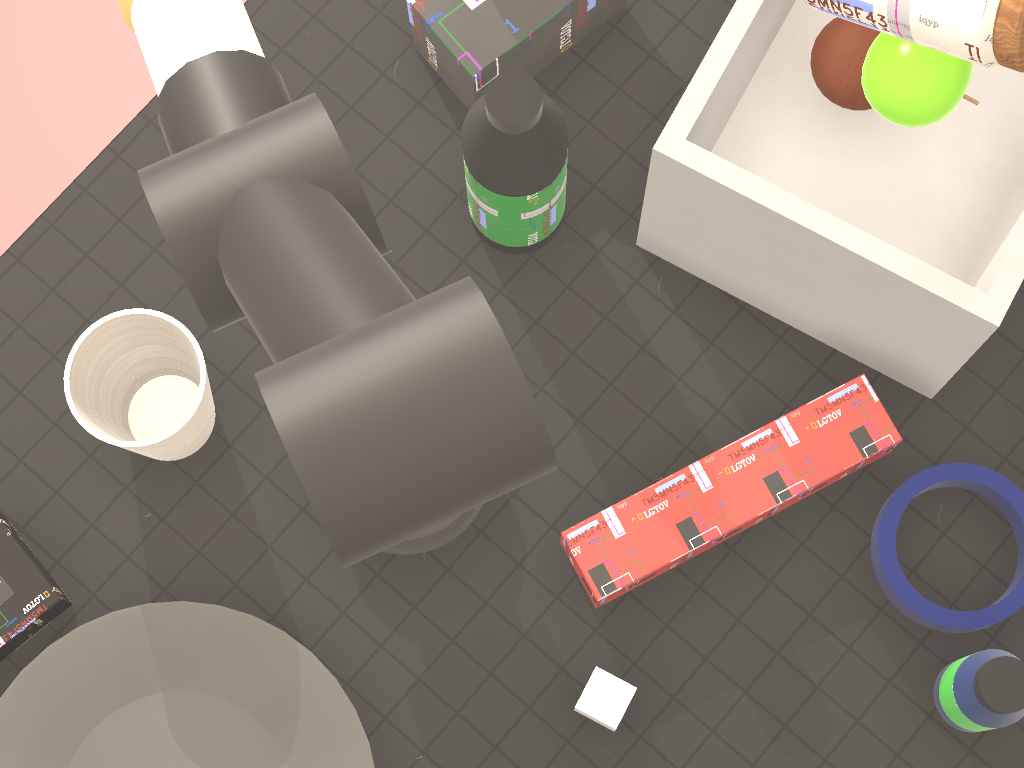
From the cube seen at x=605, y=699, how far is the bottle seen at x=515, y=164?

30.4 cm.

Give me the depth of the bottle seen at x=515, y=164.

102.2 cm.

If I'm looking through this camera, how far away is pixel x=436, y=583?

111.4 cm.

